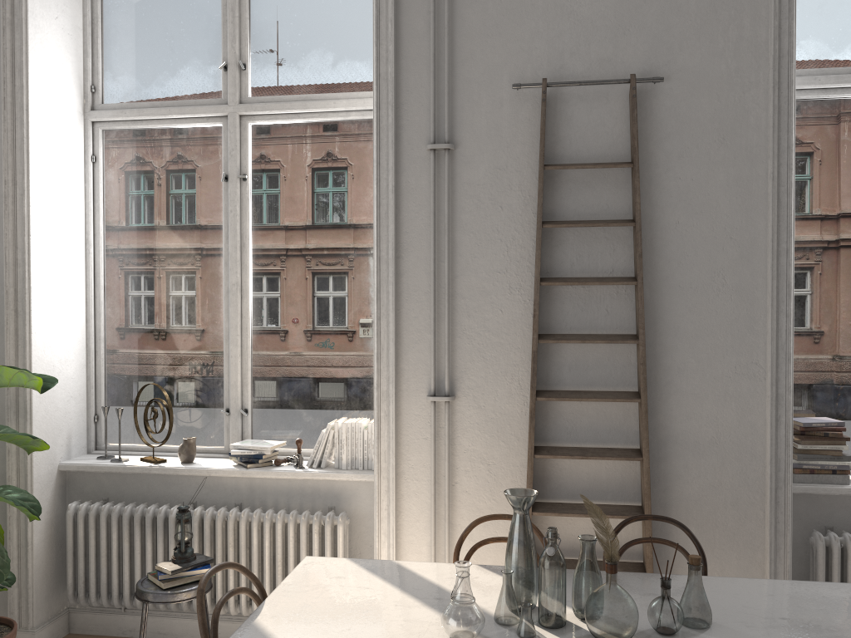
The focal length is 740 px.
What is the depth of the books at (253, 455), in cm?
393.8
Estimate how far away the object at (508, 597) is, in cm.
232.2
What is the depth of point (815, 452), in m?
3.51
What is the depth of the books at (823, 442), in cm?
351.9
